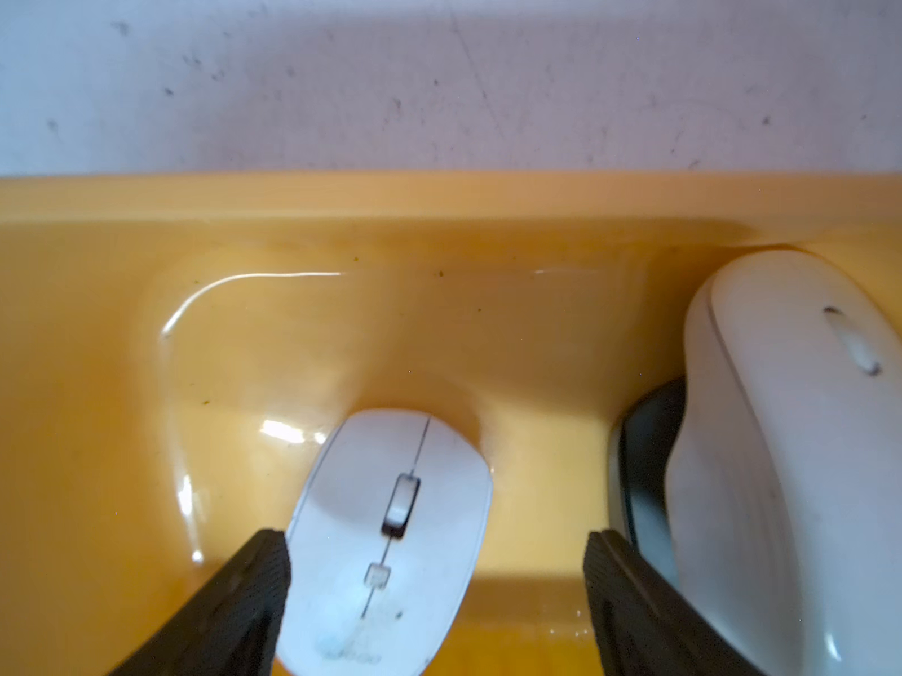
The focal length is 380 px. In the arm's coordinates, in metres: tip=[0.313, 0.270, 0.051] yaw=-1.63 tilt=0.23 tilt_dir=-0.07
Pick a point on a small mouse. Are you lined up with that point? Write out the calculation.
Small mouse: at (390, 527)
Where the gripper would land: (453, 509)
Error right in the picture ≈ -0.018 m
Error up in the picture ≈ -0.004 m
Picture right, in the arm's axes = (cos(yaw), sin(yaw)) = (cos(-1.63), sin(-1.63)) = (-0.059, -0.998)
Picture up, in the arm's axes = (-sin(yaw), cos(yaw)) = (0.998, -0.059)
Move = error right × picture right + error up × picture up = -0.018 × (-0.059, -0.998) + (-0.004) × (0.998, -0.059) = (-0.003, 0.018) m
Target = tip + move = (0.313, 0.270) + (-0.003, 0.018) = (0.310, 0.288) m
Length of the move = √((-0.003)² + 0.018²) = 0.018 m
Lined up (within 0.02 m)? 0.018 < 0.02, so yes
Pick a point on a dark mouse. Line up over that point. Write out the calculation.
Dark mouse: at (644, 468)
Where the gripper would land: (453, 509)
Error right in the picture ≈ 0.058 m
Error up in the picture ≈ 0.009 m
Picture right, in the arm's axes = (cos(yaw), sin(yaw)) = (cos(-1.63), sin(-1.63)) = (-0.059, -0.998)
Picture up, in the arm's axes = (-sin(yaw), cos(yaw)) = (0.998, -0.059)
Move = error right × picture right + error up × picture up = 0.058 × (-0.059, -0.998) + 0.009 × (0.998, -0.059) = (0.006, -0.058) m
Target = tip + move = (0.313, 0.270) + (0.006, -0.058) = (0.319, 0.212) m
Length of the move = √(0.006² + (-0.058)²) = 0.058 m
Lined up before moving (within 0.02 m)? 0.058 ≥ 0.02, so no
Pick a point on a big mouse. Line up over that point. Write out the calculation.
Big mouse: at (799, 468)
Where the gripper would land: (453, 509)
Error right in the picture ≈ 0.071 m
Error up in the picture ≈ 0.028 m
Picture right, in the arm's axes = (cos(yaw), sin(yaw)) = (cos(-1.63), sin(-1.63)) = (-0.059, -0.998)
Picture up, in the arm's axes = (-sin(yaw), cos(yaw)) = (0.998, -0.059)
Move = error right × picture right + error up × picture up = 0.071 × (-0.059, -0.998) + 0.028 × (0.998, -0.059) = (0.024, -0.073) m
Target = tip + move = (0.313, 0.270) + (0.024, -0.073) = (0.337, 0.197) m
Length of the move = √(0.024² + (-0.073)²) = 0.077 m
Lined up before moving (within 0.02 m)? 0.077 ≥ 0.02, so no
